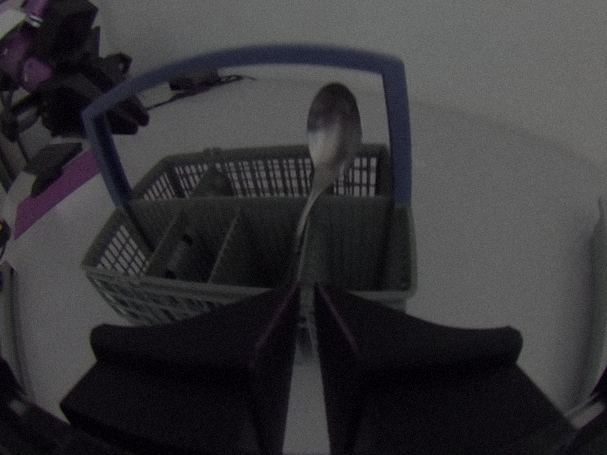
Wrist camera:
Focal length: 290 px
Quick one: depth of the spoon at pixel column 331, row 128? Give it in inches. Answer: Roughly 6.9 inches from the viewpoint.
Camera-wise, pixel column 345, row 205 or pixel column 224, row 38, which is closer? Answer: Pixel column 345, row 205 is closer to the camera.
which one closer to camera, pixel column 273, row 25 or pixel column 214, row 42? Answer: It's pixel column 273, row 25.
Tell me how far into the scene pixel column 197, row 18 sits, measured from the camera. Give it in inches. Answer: Close to 35.2 inches.
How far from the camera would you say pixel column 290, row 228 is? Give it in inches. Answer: Approximately 8.2 inches.
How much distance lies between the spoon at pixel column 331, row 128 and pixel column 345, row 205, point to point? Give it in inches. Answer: ~2.0 inches
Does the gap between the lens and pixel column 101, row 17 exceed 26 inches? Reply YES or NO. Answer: YES.
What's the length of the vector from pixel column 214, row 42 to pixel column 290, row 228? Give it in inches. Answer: Roughly 42.7 inches.
